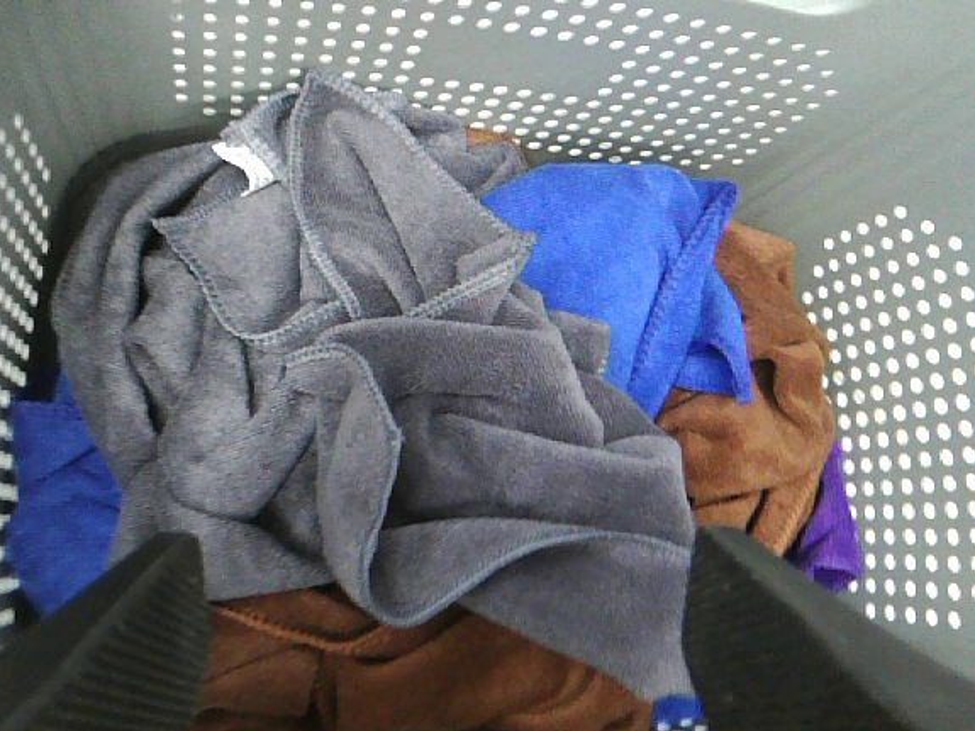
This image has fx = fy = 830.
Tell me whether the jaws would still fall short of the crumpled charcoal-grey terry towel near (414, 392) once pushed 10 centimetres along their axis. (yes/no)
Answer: yes
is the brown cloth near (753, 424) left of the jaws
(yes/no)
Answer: no
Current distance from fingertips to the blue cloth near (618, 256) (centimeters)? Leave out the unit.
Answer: 24.7
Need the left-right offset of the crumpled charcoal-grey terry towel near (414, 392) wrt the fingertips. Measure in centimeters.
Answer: left: 0.8
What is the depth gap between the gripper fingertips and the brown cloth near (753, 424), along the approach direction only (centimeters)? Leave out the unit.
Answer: 20.6
